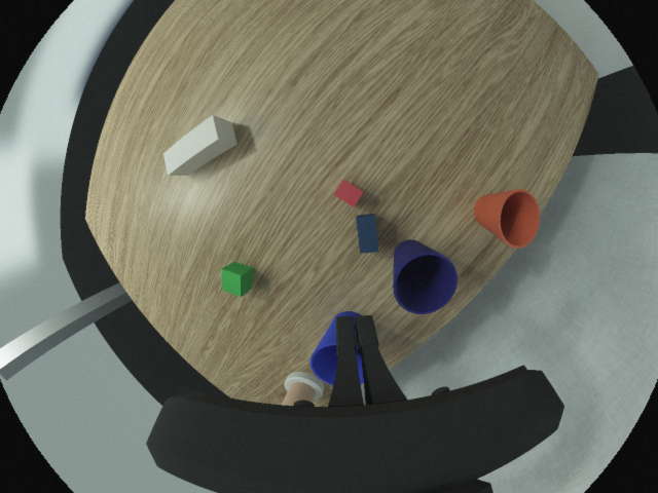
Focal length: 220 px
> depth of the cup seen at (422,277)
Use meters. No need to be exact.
The camera is 0.30 m from the cup seen at (422,277).
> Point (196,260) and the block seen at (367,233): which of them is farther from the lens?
The more distant is point (196,260).
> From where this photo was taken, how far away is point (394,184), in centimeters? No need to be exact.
Depth: 31 cm.
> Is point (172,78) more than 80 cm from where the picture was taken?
No
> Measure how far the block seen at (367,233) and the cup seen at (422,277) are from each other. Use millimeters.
About 103 mm, straight-line.
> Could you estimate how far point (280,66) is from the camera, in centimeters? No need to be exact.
Maybe 28 cm.
